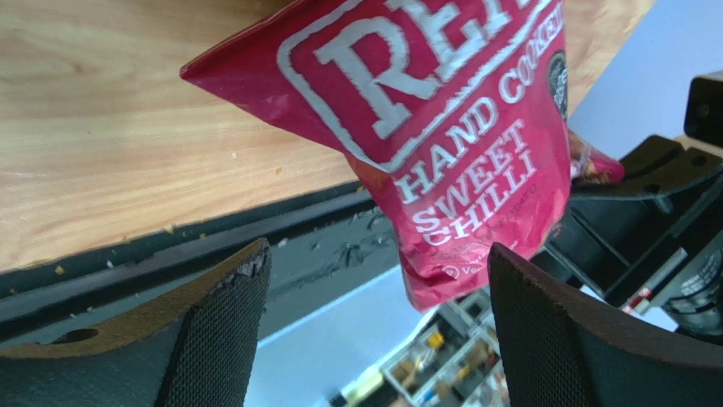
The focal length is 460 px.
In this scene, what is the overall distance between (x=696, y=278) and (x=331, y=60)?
26.0 cm

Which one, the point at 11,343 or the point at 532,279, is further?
the point at 11,343

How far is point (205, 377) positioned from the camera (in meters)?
0.096

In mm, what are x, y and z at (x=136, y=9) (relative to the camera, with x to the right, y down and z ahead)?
(-65, -56, 132)

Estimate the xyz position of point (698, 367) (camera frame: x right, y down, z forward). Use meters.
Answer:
(0.038, 0.018, 0.049)

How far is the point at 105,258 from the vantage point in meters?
0.197

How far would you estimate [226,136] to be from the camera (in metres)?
0.195

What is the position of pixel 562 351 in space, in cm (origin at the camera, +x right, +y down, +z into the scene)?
(3.8, 2.8, 8.6)

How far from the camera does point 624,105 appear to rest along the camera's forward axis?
0.659 m

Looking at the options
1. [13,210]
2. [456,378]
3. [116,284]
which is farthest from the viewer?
[456,378]

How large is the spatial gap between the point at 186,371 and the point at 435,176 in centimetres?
9.9

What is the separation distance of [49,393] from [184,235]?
0.178m

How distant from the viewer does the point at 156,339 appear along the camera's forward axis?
2.96 inches

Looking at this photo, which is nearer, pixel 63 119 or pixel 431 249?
pixel 63 119

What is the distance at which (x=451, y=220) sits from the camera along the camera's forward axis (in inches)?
6.65

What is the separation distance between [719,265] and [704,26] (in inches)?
19.02

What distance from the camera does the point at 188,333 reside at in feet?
0.287

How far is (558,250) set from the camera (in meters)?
0.254

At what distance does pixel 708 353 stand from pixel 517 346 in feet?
0.181

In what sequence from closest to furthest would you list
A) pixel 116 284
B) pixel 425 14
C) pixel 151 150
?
pixel 425 14, pixel 151 150, pixel 116 284

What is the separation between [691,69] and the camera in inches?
23.65

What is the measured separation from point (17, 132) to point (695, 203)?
29.7 cm

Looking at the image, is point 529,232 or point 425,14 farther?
point 529,232
